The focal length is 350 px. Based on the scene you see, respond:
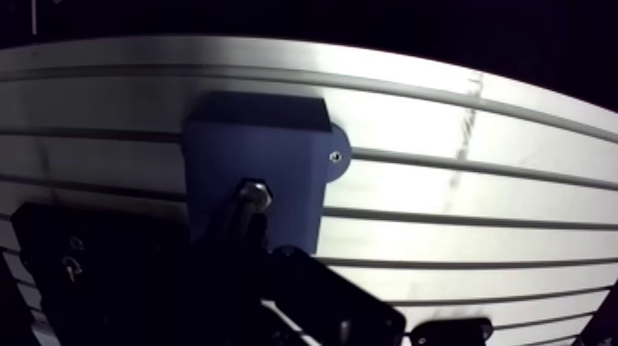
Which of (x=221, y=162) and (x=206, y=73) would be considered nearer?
(x=221, y=162)

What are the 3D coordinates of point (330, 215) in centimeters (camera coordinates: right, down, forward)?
(2.0, 2.6, 27.5)

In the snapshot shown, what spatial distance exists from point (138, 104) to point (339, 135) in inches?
5.73

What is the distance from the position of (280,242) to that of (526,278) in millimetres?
286

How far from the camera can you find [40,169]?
251mm

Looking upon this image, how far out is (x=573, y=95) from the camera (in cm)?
22.7

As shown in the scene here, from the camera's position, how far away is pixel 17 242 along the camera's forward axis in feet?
0.87

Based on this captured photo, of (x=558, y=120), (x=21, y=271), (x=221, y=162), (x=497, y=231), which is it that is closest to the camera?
(x=221, y=162)

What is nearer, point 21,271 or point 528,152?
point 528,152

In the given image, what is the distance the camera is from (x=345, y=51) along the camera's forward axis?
216 millimetres

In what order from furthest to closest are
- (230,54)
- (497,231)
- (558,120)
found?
(497,231) > (558,120) > (230,54)

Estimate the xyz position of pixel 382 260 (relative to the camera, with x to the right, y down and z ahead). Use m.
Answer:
(0.066, 0.068, 0.296)

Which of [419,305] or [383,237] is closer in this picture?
[383,237]

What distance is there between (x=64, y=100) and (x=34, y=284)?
0.26m

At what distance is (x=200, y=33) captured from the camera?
212 millimetres

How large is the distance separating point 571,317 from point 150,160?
54.3 cm

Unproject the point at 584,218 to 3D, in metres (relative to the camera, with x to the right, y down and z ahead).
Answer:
(0.290, 0.037, 0.281)

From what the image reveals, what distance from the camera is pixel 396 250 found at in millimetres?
289

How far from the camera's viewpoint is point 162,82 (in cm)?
22.3

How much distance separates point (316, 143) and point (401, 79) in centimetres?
9.4

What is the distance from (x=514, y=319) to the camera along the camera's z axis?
0.35 m

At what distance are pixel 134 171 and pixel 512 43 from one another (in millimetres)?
313

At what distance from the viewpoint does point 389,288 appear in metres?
0.31
